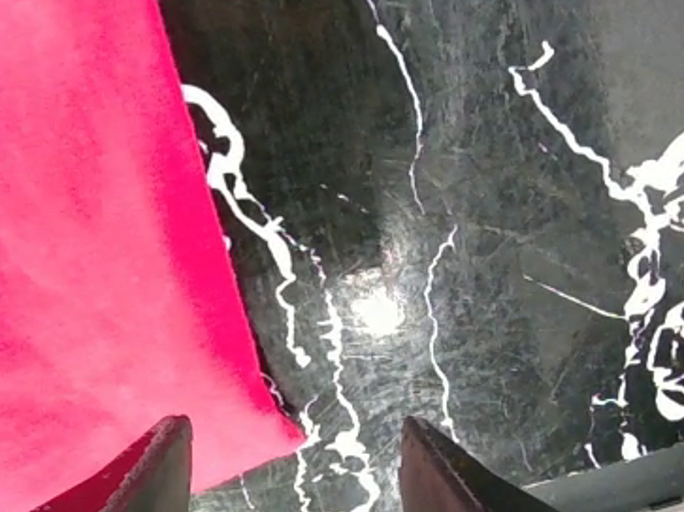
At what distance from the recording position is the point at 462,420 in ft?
0.682

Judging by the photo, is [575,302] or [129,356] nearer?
[129,356]

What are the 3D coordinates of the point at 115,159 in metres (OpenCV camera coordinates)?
(-0.050, -0.021, 0.163)

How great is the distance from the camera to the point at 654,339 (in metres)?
0.205

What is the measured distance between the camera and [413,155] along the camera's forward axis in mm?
179

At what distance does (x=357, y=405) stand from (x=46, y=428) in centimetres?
8.2

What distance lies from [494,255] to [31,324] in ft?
0.376

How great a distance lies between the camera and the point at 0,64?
0.152 metres

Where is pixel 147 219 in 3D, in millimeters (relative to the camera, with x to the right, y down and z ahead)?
(-44, -8, 168)

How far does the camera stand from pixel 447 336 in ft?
0.647

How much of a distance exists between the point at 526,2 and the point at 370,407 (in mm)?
107

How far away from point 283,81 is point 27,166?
5.9 centimetres

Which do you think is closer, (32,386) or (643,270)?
(32,386)

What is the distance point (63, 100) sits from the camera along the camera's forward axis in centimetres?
15.7

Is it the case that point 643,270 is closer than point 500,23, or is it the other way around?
point 500,23

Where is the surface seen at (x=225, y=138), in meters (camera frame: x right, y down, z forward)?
(-0.027, -0.027, 0.172)

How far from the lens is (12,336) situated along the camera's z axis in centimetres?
16.9

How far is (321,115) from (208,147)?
1.06 inches

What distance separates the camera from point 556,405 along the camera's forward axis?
210 mm

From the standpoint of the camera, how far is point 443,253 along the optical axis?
0.619 feet
